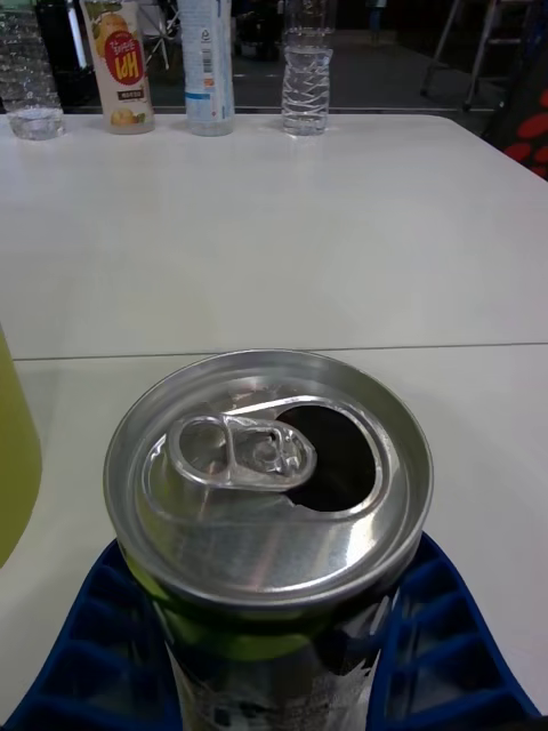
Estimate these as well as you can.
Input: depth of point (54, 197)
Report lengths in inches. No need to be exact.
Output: 17 inches
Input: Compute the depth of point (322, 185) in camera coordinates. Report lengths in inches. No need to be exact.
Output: 18 inches
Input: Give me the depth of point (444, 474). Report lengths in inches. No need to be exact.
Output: 8 inches
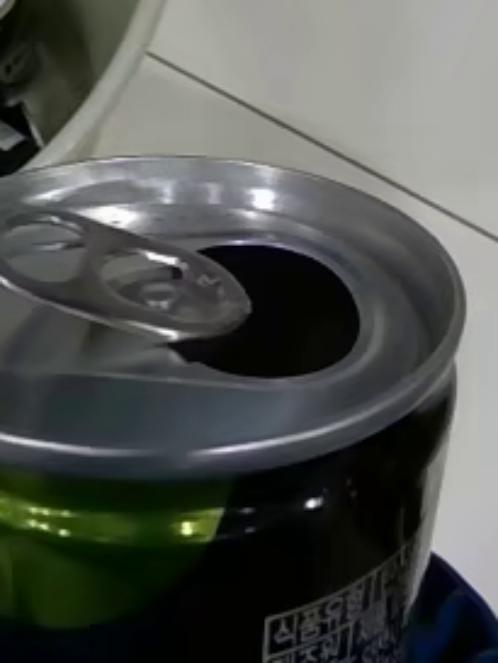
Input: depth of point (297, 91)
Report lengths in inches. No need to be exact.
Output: 18 inches
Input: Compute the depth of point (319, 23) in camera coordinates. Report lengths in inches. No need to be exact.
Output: 19 inches
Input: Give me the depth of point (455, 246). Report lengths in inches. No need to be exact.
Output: 19 inches
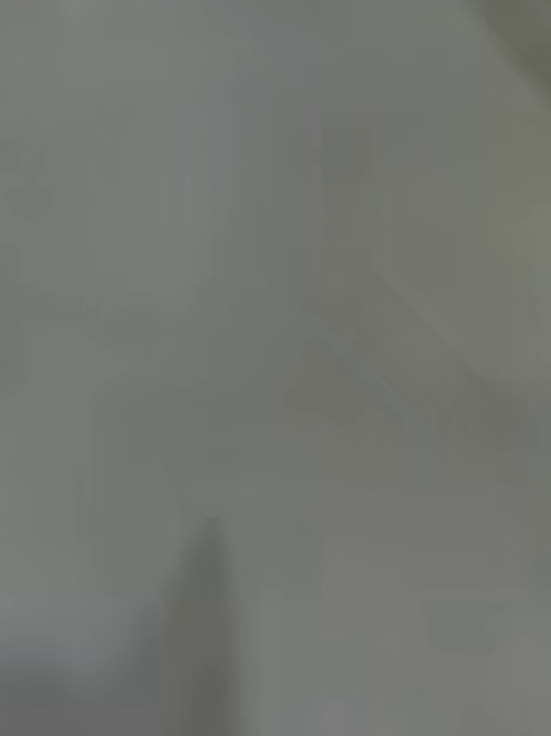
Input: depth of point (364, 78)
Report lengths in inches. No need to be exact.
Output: 15 inches
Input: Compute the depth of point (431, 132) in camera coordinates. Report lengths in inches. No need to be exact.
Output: 15 inches
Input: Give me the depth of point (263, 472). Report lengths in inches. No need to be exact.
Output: 13 inches
